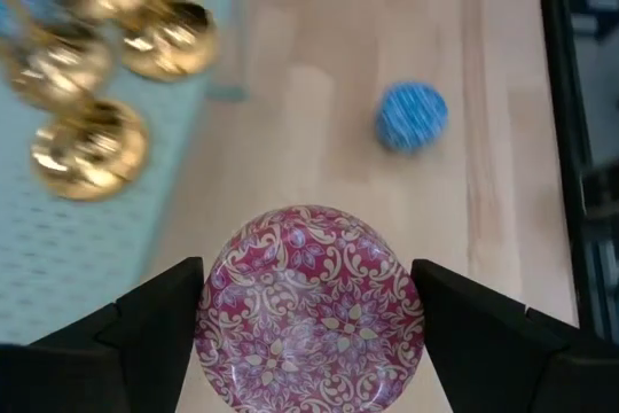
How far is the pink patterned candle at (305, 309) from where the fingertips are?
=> 0.015 metres
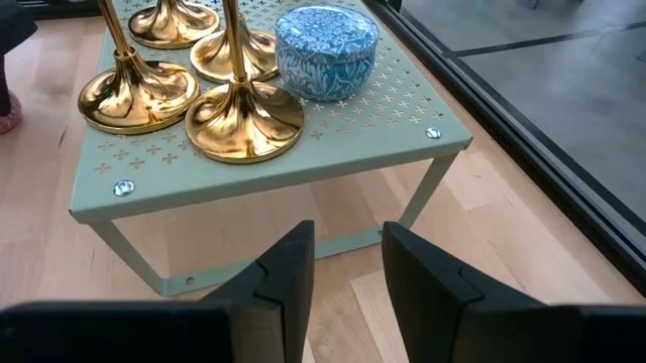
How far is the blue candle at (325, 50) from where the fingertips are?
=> 0.113 metres
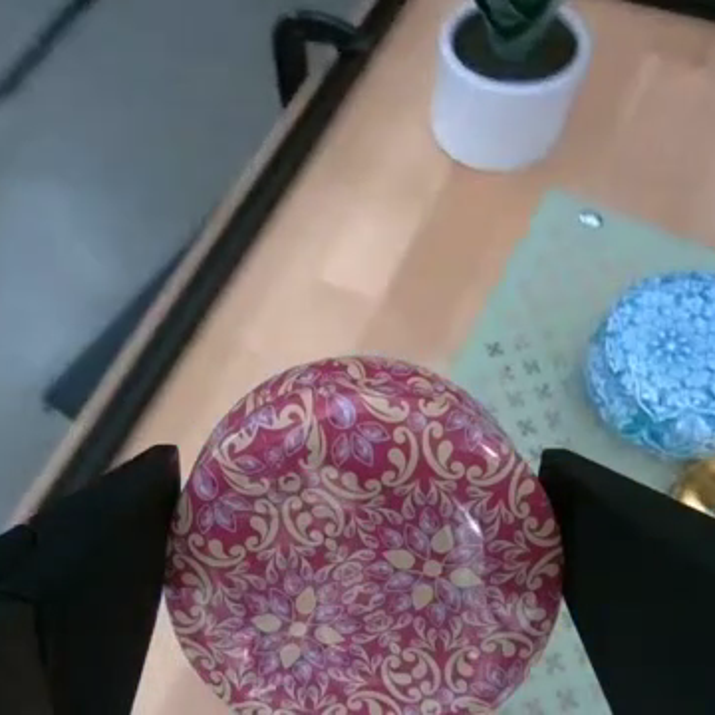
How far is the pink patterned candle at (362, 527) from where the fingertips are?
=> 0.014 metres
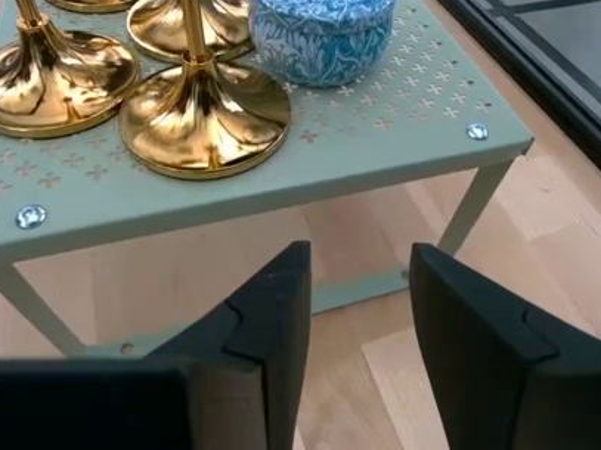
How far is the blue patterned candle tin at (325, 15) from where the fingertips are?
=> 0.111 metres
